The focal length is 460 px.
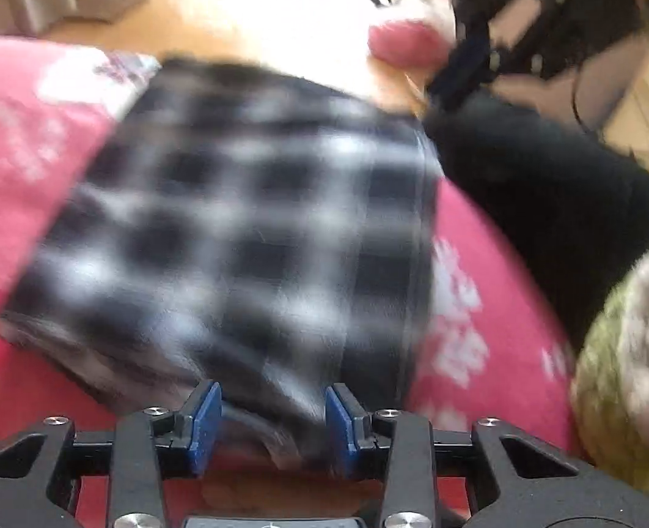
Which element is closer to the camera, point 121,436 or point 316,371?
point 121,436

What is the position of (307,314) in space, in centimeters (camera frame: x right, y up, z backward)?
(-0.9, -2.5, -22.7)

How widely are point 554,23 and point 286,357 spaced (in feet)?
0.834

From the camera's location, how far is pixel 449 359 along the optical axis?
0.270m

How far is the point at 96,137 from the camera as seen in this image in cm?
32.6

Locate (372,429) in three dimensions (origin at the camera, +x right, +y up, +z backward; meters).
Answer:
(0.012, -0.039, -0.105)

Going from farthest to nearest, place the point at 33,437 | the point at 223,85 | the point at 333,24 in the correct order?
1. the point at 333,24
2. the point at 223,85
3. the point at 33,437

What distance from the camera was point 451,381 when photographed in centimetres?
26.3

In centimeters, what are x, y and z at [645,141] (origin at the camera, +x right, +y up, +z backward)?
(71.1, 27.2, -80.2)

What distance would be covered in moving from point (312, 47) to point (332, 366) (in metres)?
1.471

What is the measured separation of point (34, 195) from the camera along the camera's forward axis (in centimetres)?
28.8

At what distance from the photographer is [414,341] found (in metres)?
0.229

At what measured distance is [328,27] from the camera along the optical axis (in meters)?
1.560

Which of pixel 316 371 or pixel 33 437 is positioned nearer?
pixel 33 437

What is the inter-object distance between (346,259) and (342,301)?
0.025m

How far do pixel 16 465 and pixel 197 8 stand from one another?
182.3cm

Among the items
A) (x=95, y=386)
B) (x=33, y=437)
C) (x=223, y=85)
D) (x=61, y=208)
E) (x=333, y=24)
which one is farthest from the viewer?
(x=333, y=24)

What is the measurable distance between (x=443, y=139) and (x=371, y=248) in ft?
0.613

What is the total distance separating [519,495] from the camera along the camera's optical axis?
0.214 ft

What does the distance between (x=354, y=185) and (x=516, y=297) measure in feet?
0.458

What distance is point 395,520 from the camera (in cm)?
6.3

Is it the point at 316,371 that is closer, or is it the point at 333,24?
the point at 316,371

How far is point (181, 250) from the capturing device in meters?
0.245
